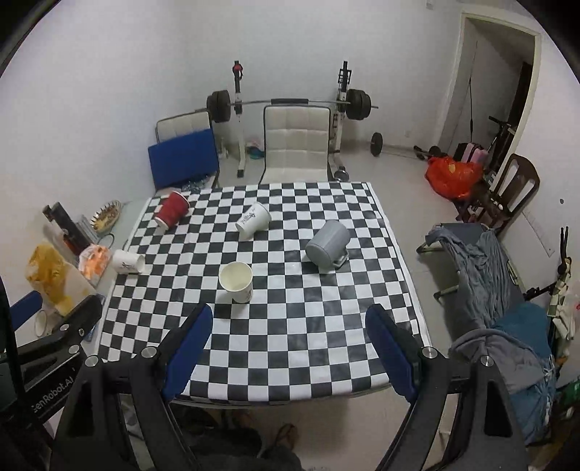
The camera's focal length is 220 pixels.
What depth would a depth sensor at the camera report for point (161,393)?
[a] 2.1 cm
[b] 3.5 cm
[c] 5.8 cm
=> [c] 5.8 cm
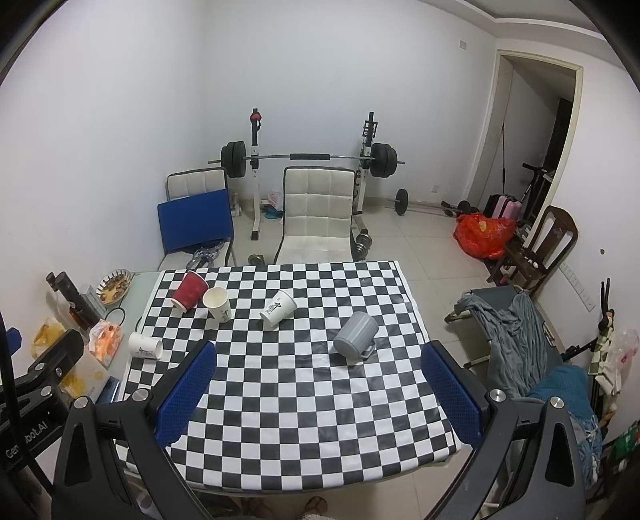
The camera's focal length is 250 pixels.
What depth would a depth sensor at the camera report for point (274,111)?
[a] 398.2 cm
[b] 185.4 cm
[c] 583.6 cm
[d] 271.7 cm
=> [b] 185.4 cm
